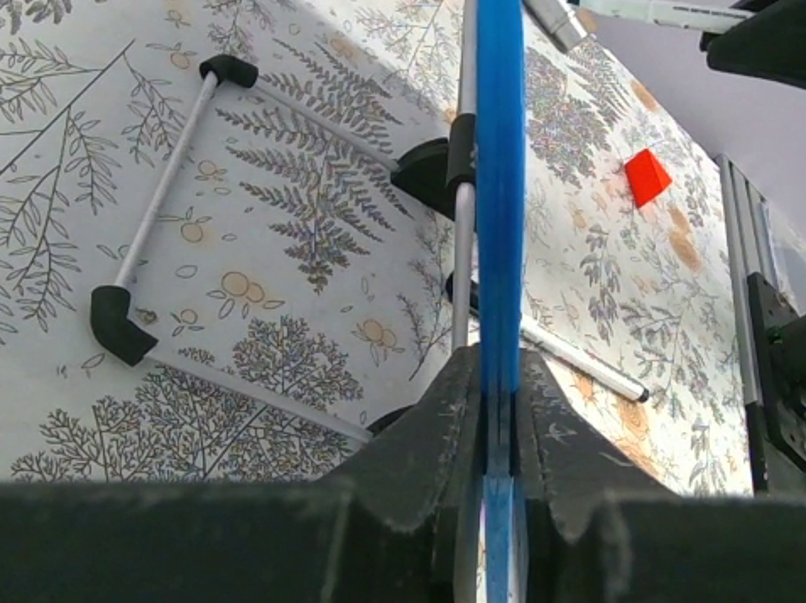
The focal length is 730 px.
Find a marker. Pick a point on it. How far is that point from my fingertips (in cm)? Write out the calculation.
Where the fingertips would meet: pixel (496, 366), depth: about 14.9 cm
Marker: pixel (695, 17), depth: about 30.2 cm
Forward = object depth - fingertip depth = 30.2 - 14.9 = 15.3 cm
Right of the fingertips: about 8.1 cm
Down from the fingertips: about -12.6 cm
Straight-line distance = sqrt(forward^2 + right^2 + down^2) = sqrt(15.3^2 + 8.1^2 + (-12.6)^2) = 21.4 cm
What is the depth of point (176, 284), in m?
0.246
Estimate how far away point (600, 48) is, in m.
0.726
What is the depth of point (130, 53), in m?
0.285
